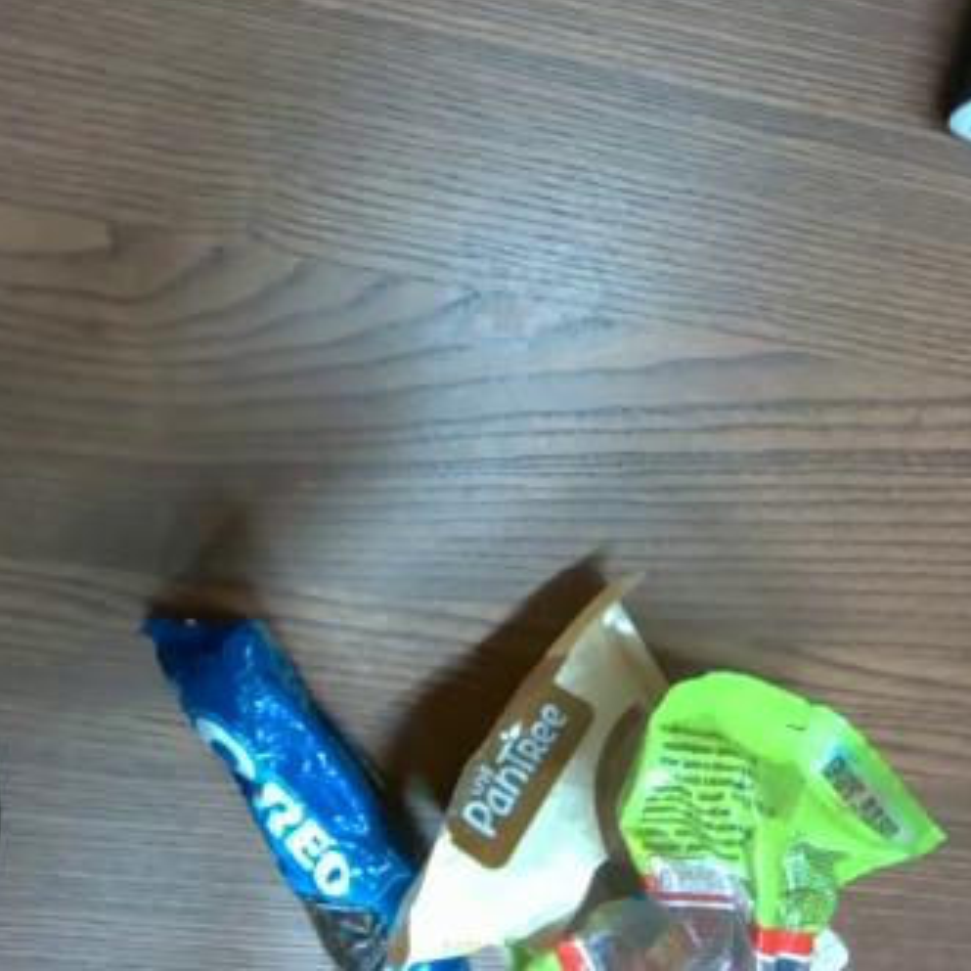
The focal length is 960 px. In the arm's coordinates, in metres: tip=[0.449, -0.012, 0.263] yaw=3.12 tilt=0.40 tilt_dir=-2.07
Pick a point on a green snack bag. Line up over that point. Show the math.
Green snack bag: at (764, 805)
Where the gripper would land: (343, 463)
Gap right in the image ≈ 0.131 m
Gap up in the image ≈ -0.103 m
Image right, in the arm's axes = (cos(yaw), sin(yaw)) = (cos(3.12), sin(3.12)) = (-1.000, 0.022)
Image up, in the arm's axes = (-sin(yaw), cos(yaw)) = (-0.022, -1.000)
Move = gap right * image right + gap up * image up = 0.131 * (-1.000, 0.022) + (-0.103) * (-0.022, -1.000) = (-0.129, 0.106) m
Goal = tip + move = (0.449, -0.012) + (-0.129, 0.106) = (0.320, 0.094) m
Length of the move = sqrt((-0.129)^2 + 0.106^2) = 0.167 m
Lined up before the move (within 0.02 m)? 0.167 >= 0.02, so no
